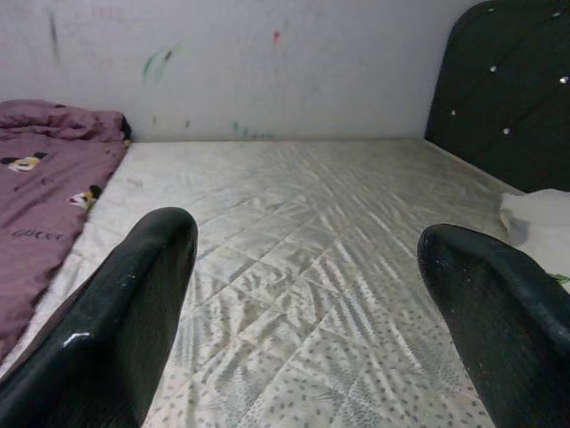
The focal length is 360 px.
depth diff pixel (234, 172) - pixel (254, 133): -29.3 centimetres
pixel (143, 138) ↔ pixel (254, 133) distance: 40.8 centimetres
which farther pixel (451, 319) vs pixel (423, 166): pixel (423, 166)
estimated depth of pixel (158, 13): 115.4 centimetres
